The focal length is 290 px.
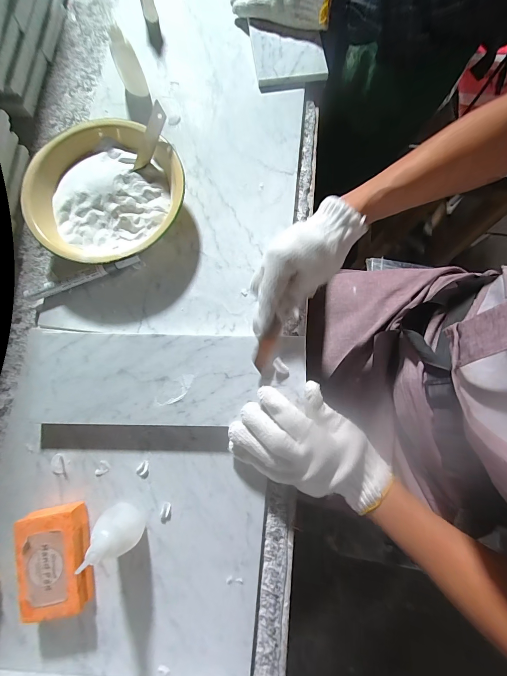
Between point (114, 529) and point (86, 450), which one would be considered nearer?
point (114, 529)

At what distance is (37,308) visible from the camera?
1.274 ft

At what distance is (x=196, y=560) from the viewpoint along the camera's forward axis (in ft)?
1.05

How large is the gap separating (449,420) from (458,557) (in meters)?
0.12

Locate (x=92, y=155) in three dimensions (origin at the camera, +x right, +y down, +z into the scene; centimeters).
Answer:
(-21.5, -24.2, 39.2)

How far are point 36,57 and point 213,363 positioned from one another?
1.854 feet

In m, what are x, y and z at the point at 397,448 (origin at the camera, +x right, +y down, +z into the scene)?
(0.187, 0.144, 0.383)

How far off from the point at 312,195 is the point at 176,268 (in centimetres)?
21.7

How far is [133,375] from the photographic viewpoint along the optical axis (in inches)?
13.24

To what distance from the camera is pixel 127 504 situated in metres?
0.33

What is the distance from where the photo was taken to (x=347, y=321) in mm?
446

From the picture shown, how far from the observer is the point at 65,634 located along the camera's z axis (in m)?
0.32

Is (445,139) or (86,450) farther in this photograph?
(86,450)

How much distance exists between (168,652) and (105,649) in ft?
0.22

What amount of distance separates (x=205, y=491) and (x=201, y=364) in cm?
14.4

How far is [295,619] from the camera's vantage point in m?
0.99

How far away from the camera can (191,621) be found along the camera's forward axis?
0.31 meters

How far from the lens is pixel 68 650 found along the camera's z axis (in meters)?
0.31

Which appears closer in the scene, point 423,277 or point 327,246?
point 327,246

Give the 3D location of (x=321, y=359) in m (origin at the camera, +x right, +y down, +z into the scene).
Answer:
(0.104, 0.033, 0.455)

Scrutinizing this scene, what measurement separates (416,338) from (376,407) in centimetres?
12.5
